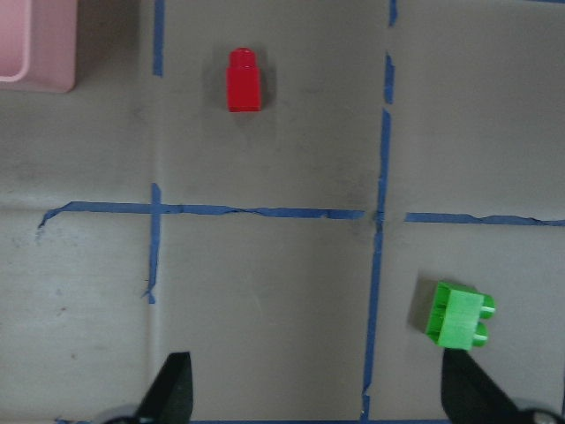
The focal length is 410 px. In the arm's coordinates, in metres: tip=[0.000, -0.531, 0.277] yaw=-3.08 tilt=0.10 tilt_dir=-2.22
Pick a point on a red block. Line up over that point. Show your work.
Red block: pixel (242, 74)
Spot straight below the gripper: (279, 256)
Gap right in the image ≈ -0.033 m
Gap up in the image ≈ 0.181 m
Image right, in the arm's axes = (cos(yaw), sin(yaw)) = (cos(-3.08), sin(-3.08)) = (-0.998, -0.062)
Image up, in the arm's axes = (-sin(yaw), cos(yaw)) = (0.062, -0.998)
Move = gap right · image right + gap up · image up = -0.033 · (-0.998, -0.062) + 0.181 · (0.062, -0.998) = (0.044, -0.179) m
Target = tip + move = (0.000, -0.531) + (0.044, -0.179) = (0.044, -0.710) m
Length of the move = √(0.044² + (-0.179)²) = 0.184 m
Lined up already (within 0.02 m)? 0.184 ≥ 0.02, so no
